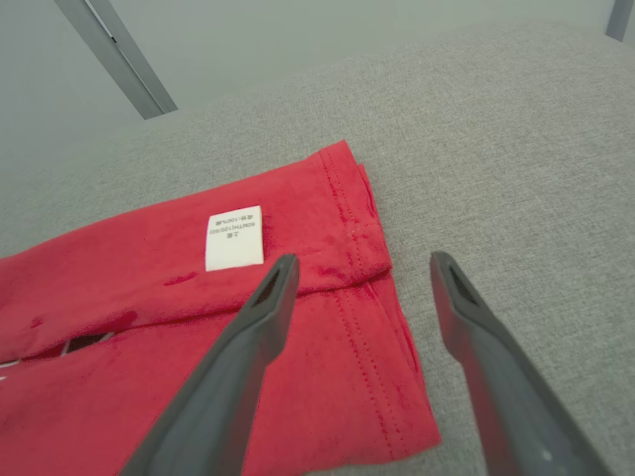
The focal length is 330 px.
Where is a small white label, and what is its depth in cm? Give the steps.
Pixel: (233, 238)
Opposite edges: (205, 242), (263, 234)
Span in the image = √((263 − 205)² + (242 − 234)²) = 59 px
Real span ≈ 2.7 cm
Depth = focal length × real span / span in the image = 330 × 2.7 / 59 = 15.1 cm
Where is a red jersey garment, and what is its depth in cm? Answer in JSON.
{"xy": [61, 298], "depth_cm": 16.0}
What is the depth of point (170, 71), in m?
0.60
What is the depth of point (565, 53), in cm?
26.3
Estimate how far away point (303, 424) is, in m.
0.12
